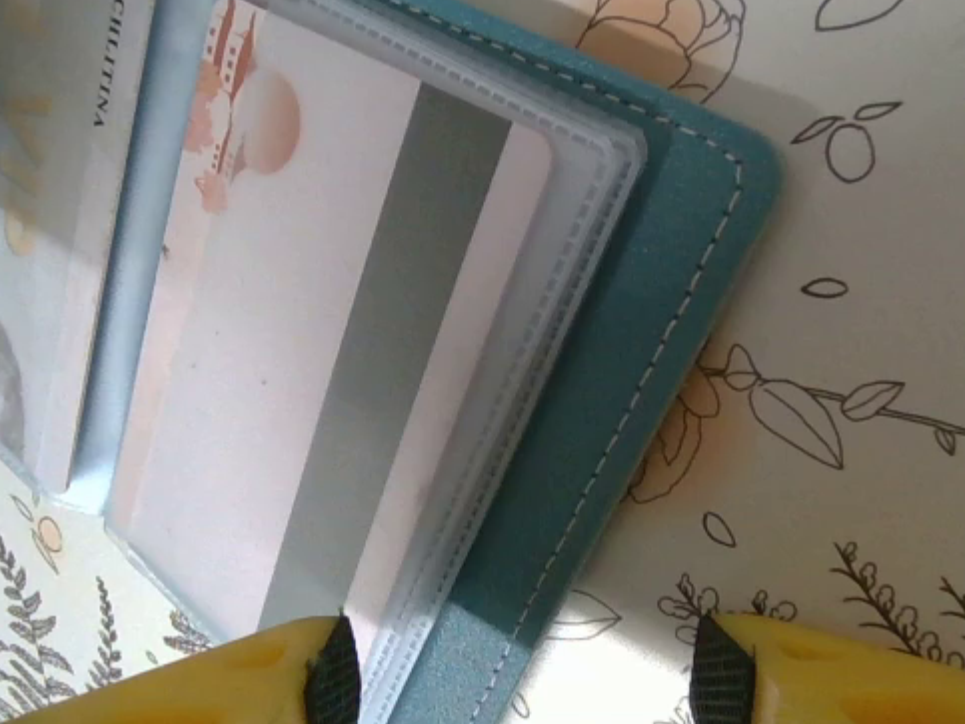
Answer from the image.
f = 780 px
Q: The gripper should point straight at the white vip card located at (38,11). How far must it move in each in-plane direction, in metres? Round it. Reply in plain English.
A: 0.07 m to the left and 0.07 m up to line up with the white vip card located at (38,11).
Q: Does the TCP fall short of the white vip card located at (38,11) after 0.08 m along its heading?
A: no
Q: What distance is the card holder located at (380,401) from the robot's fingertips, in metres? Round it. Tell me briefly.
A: Something like 0.03 m.
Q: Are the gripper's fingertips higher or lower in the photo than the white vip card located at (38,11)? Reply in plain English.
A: The gripper's fingertips are lower in the photo.
